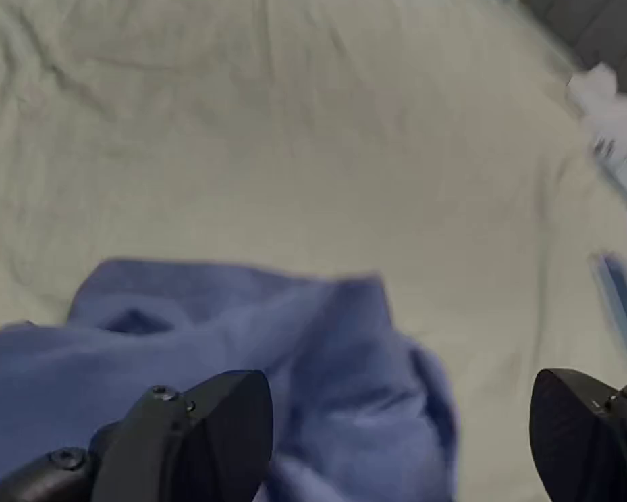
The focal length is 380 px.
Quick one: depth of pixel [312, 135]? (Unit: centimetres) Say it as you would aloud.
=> Twenty-nine centimetres.
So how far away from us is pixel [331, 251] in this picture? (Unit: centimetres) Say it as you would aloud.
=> Twenty-five centimetres.
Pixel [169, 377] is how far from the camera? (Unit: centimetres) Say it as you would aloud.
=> Seventeen centimetres.
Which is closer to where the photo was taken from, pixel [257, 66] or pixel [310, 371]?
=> Pixel [310, 371].
